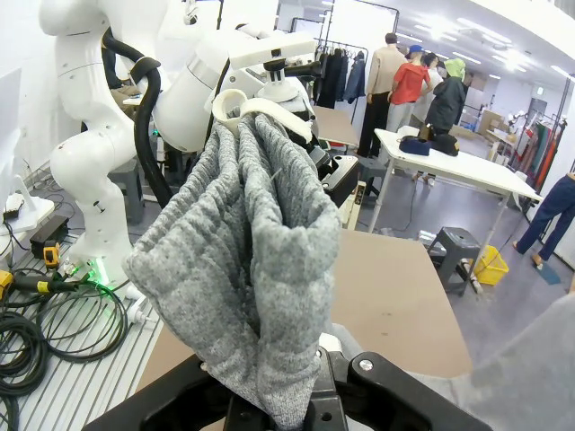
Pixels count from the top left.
The surface at (328, 21) closer than 2 m to the lens?
Answer:
nope
What depth would a depth sensor at the camera report for the surface at (473, 85) in metres? Number only.
Answer:
5.6
Depth reading at the surface at (441, 259) in metres? Number only.
Answer:
2.2
Could you estimate how much farther the surface at (539, 156) is from the camera than the surface at (94, 213) in metres? Number only.
Answer:
3.0
Let me know the depth of the surface at (442, 191). I need it in metres. Number only.
Answer:
3.8
Along the viewing direction, how far away is the surface at (373, 147) in metres? Number only.
Answer:
4.1
